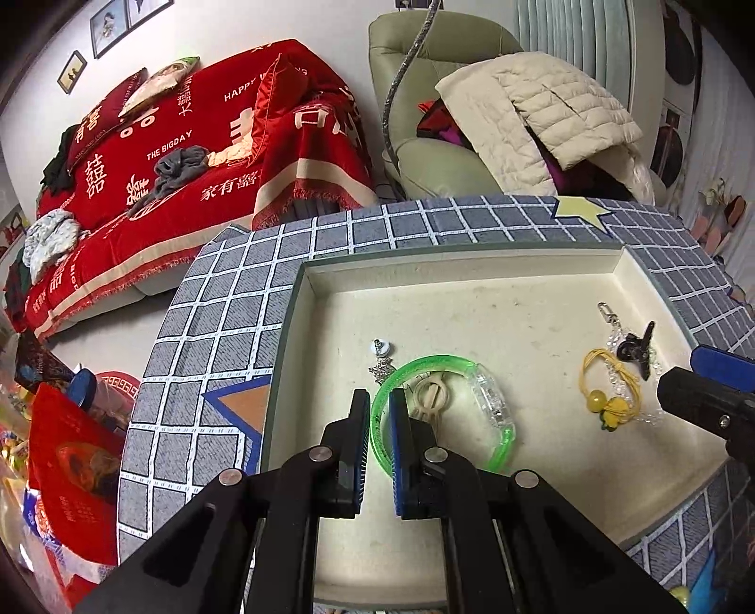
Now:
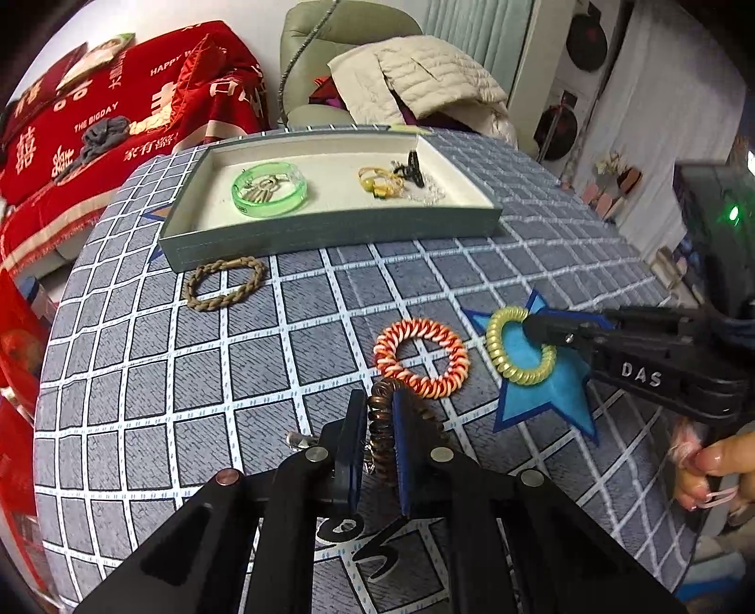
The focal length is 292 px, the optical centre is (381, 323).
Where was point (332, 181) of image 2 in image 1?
[536, 378]
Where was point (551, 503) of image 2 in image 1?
on the gripper
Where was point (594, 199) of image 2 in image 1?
[704, 234]
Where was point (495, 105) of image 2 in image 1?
[631, 144]
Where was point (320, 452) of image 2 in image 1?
on the gripper
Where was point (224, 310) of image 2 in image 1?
out of view
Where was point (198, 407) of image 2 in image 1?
out of view
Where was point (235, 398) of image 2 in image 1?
out of view
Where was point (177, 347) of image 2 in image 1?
out of view
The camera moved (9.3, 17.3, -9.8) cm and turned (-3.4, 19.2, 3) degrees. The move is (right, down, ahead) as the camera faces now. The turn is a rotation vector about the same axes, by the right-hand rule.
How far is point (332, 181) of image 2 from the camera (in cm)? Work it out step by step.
In image 1: (536, 378)
Lens distortion: too large to triangulate
Depth ≈ 28.5 cm
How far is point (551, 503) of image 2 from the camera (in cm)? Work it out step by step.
In image 1: it moves with the camera, so can't triangulate
Depth ≈ 5.1 cm
